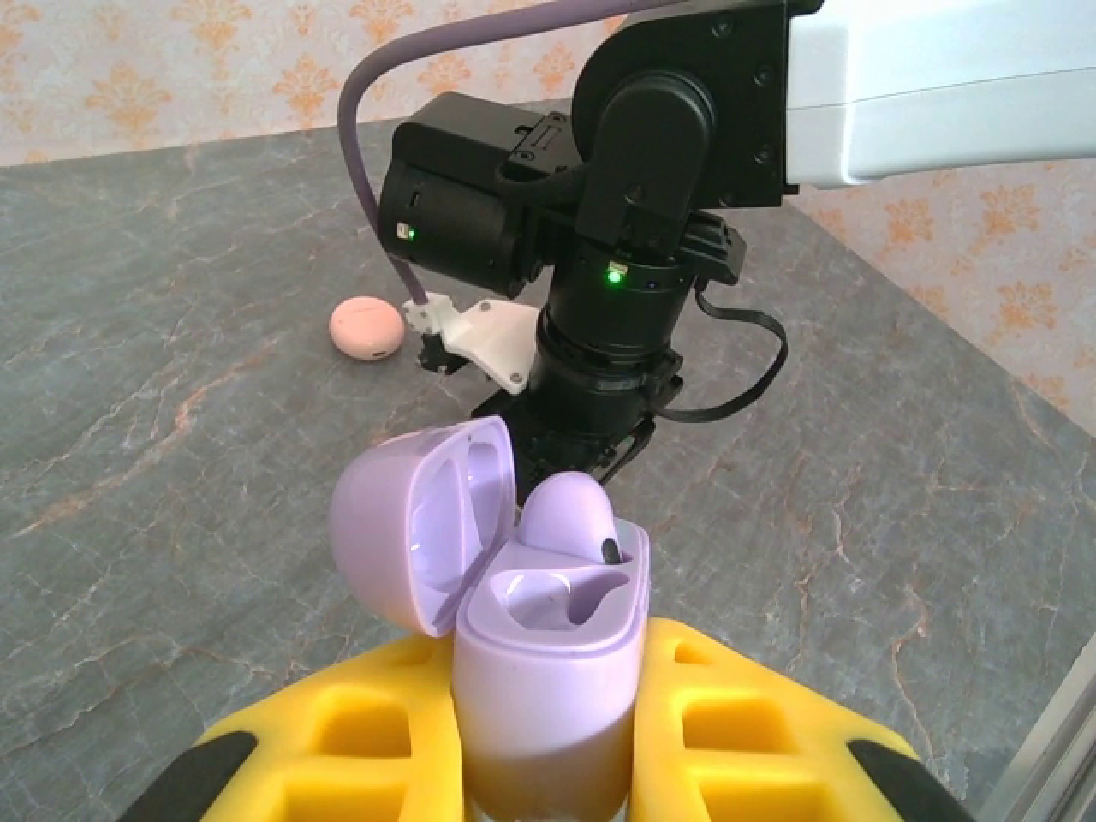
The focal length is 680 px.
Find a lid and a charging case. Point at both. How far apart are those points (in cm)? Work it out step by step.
Lid: pixel (413, 523), depth ≈ 7.4 cm
Charging case: pixel (548, 677), depth ≈ 6.5 cm
Gap across the image ≈ 2.0 cm
Depth gap = 7.4 - 6.5 = 0.9 cm
Distance = √(gap across the image² + depth gap²) = √(2.0² + 0.9²) = 2.2 cm
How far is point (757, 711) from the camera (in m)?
0.070
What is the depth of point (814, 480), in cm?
48.3
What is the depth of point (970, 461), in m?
0.538
